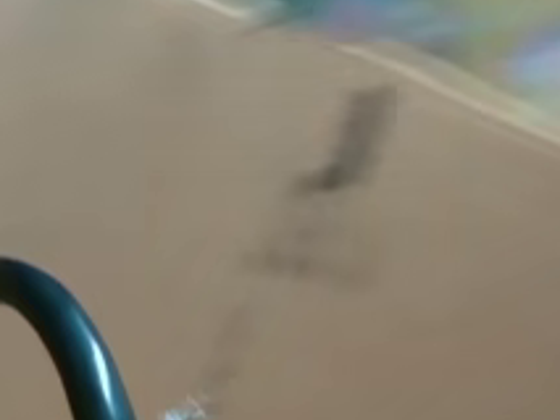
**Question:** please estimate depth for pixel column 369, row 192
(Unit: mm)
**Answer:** 540 millimeters

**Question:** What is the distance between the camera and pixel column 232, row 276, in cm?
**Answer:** 48.7 centimeters

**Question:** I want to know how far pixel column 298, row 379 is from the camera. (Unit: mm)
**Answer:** 552 millimeters

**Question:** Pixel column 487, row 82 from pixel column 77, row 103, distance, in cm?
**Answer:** 87.7 centimeters

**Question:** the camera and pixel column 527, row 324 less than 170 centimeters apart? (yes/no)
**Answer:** Yes

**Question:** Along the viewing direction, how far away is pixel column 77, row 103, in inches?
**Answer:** 15.1 inches

